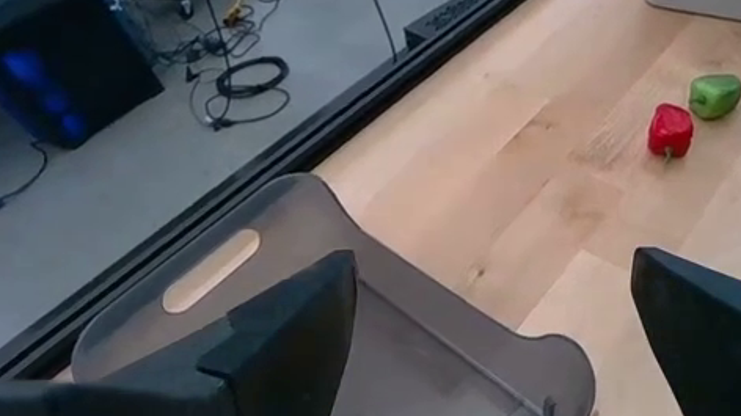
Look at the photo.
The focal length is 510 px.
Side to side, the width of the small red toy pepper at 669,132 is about 1.1 in.
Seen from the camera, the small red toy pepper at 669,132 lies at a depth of 13.3 in.
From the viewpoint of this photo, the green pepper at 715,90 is 14.0 in away.
